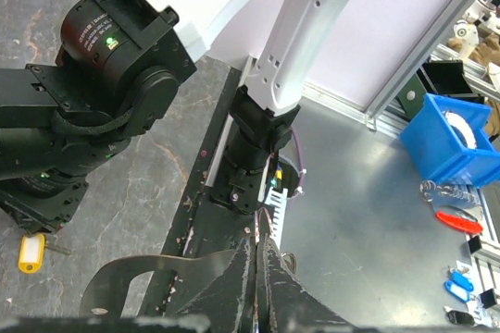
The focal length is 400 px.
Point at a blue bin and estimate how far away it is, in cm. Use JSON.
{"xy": [450, 164], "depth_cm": 77.4}
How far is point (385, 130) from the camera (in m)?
0.887
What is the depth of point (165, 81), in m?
0.279
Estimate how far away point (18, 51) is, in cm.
60.1
